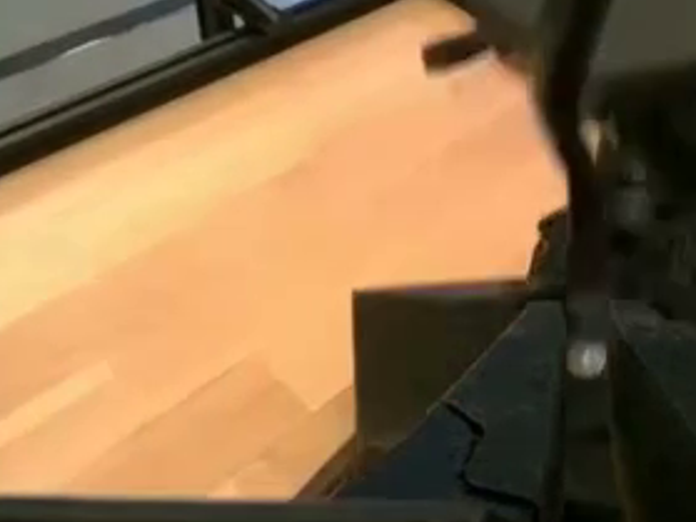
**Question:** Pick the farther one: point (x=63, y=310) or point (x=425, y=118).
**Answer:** point (x=425, y=118)

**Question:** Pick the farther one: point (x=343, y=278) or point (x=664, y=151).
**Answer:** point (x=343, y=278)

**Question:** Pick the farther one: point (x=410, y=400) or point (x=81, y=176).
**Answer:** point (x=81, y=176)

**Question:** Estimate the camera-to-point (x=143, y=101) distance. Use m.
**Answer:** 0.537

